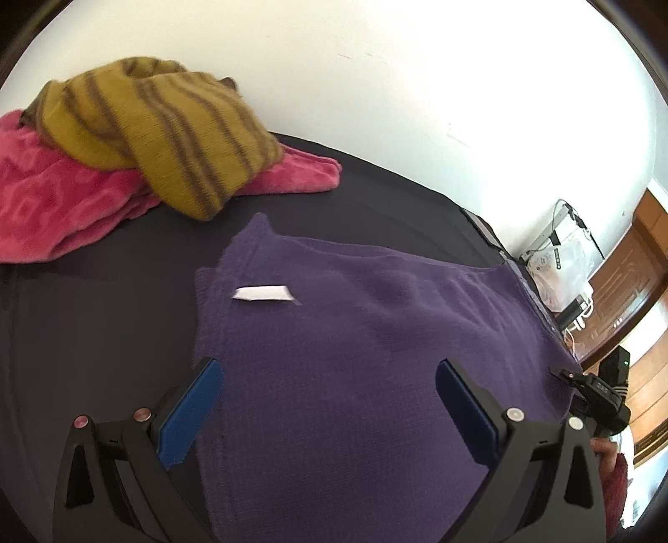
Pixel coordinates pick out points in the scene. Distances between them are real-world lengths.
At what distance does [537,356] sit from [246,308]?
0.38 meters

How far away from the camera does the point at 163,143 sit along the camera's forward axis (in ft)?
0.49

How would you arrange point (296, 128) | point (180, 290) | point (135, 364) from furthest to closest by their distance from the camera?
point (296, 128), point (180, 290), point (135, 364)

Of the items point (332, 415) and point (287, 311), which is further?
point (287, 311)

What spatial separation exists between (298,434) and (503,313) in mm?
295

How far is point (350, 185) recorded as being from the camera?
16.54 inches

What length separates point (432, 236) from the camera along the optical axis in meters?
0.43

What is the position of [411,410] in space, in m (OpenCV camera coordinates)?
(0.053, 0.082, 0.144)

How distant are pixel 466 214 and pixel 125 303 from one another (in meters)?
0.78

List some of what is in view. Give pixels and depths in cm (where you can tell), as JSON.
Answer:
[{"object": "bed", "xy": [103, 334]}, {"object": "label", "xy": [262, 294], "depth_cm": 16.4}, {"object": "wall", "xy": [375, 82], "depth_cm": 37.9}, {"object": "fleece garment", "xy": [51, 199]}, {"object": "striped garment", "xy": [168, 129], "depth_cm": 14.8}]

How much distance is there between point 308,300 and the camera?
18.2 cm

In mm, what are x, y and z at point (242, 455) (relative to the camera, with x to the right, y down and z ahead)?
(-45, 89, 104)

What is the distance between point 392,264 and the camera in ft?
0.78

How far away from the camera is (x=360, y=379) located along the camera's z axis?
0.15m

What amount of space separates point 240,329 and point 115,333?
0.09 meters

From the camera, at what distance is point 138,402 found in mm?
108

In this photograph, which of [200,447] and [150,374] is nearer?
[200,447]

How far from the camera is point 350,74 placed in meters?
0.36
